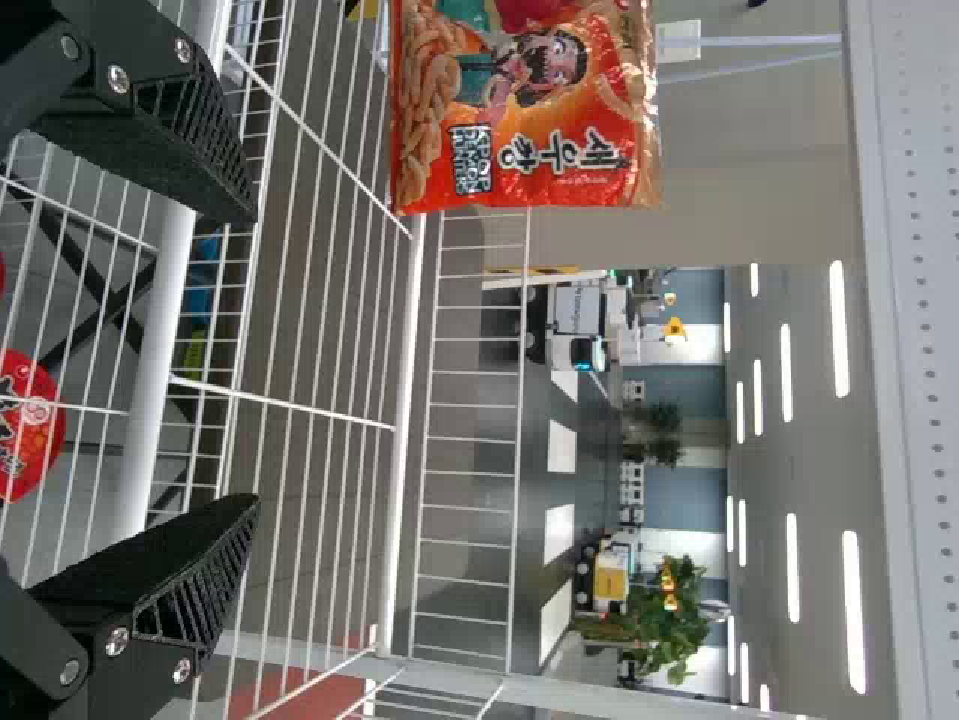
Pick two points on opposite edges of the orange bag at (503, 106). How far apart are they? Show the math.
Physical size: about 19.9 cm
Endpoints: (392, 108), (654, 104)
Size in pixels = sqrt((654 - 392)^2 + (108 - 104)^2) = 262 px
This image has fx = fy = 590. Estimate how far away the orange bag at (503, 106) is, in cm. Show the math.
Distance from the camera = focal length * physical size / size in pixels = 590 * 19.9 / 262 = 44.8 cm
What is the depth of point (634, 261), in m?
2.143
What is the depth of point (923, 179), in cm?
41.3
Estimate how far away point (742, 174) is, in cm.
150.2
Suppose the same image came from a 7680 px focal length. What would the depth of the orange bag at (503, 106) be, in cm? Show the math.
Distance from the camera = focal length * physical size / size in pixels = 7680 * 19.9 / 262 = 583.3 cm
